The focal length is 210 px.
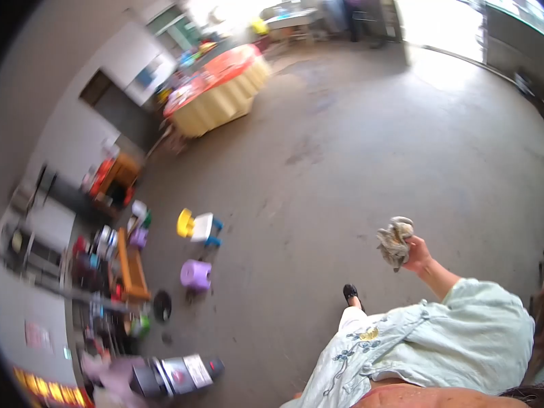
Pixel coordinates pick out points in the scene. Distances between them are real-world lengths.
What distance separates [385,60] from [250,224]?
7.399ft

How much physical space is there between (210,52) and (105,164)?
10.322 ft

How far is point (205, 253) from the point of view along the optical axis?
195.4 centimetres

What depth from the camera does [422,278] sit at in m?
0.406

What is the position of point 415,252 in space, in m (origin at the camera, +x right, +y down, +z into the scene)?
(0.376, 0.129, 0.453)

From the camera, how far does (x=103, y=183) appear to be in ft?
10.895

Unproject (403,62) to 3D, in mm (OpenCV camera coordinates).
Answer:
(1358, -1538, 1540)

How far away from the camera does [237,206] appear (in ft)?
6.588

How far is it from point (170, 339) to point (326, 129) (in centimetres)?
266.2

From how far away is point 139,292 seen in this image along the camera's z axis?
2018mm

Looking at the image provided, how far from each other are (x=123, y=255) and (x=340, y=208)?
8.678ft

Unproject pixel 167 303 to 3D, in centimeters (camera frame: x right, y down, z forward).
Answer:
(-117.6, 108.1, 194.1)

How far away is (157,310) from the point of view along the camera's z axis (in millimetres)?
1951

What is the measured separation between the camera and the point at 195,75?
240.1 centimetres

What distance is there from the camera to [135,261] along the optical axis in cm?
245.4

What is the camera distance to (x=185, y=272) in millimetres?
1759
